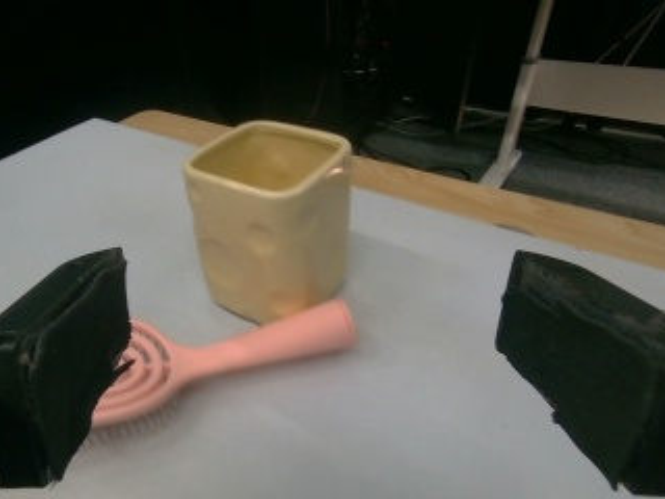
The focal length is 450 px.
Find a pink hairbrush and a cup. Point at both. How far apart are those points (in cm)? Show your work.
Pink hairbrush: pixel (314, 331), depth ≈ 26.4 cm
Cup: pixel (269, 173), depth ≈ 32.3 cm
Difference in the image plane ≈ 10.6 cm
Depth difference = 32.3 - 26.4 = 5.9 cm
Distance = √(difference in the image plane² + depth difference²) = √(10.6² + 5.9²) = 12.1 cm
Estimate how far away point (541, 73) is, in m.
1.405
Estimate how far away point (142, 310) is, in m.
0.330
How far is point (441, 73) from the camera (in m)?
1.572
